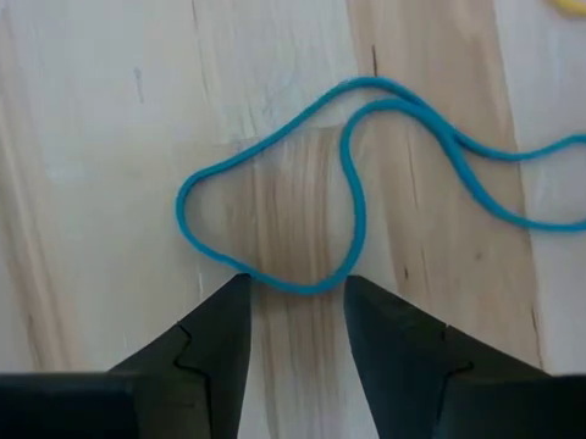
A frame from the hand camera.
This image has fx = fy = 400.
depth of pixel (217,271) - 10.5 centimeters
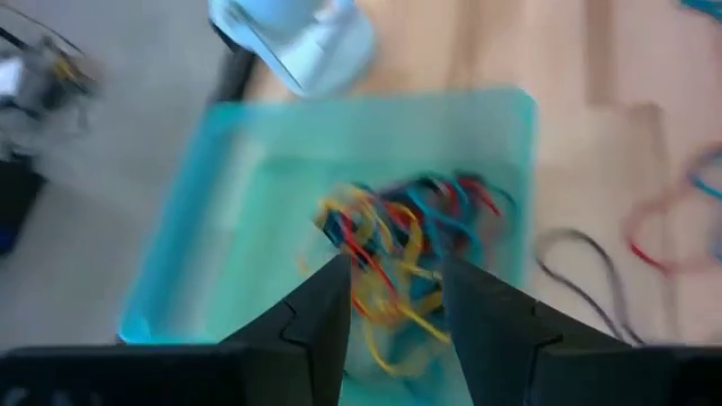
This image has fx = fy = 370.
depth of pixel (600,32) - 27.2 centimeters
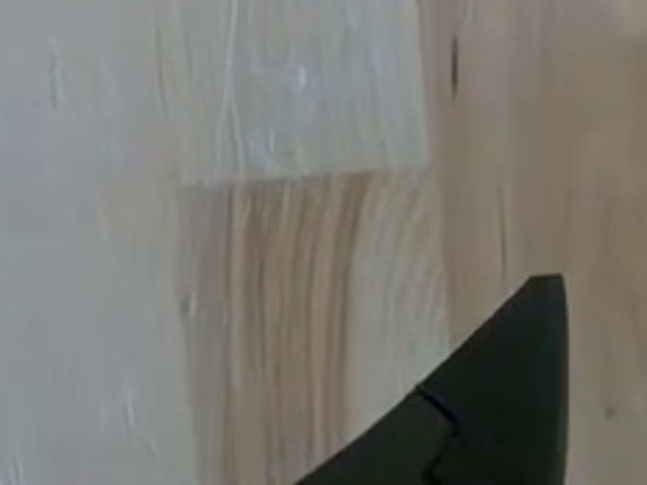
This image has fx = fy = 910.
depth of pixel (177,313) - 16.0 centimeters
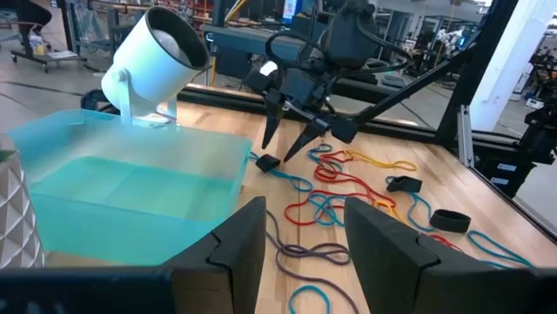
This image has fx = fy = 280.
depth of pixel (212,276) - 4.6 centimeters
